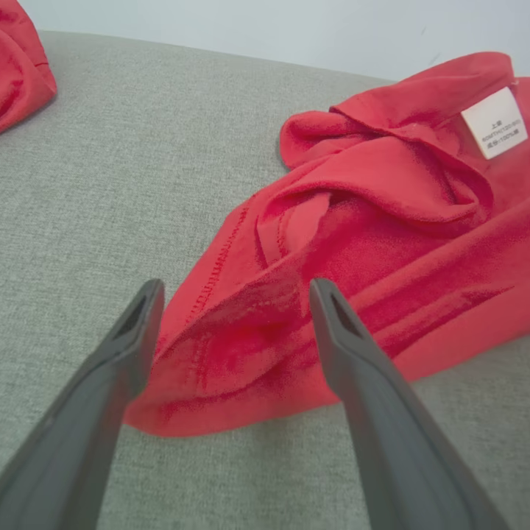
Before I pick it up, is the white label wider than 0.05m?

No.

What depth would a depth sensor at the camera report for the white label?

0.193m.

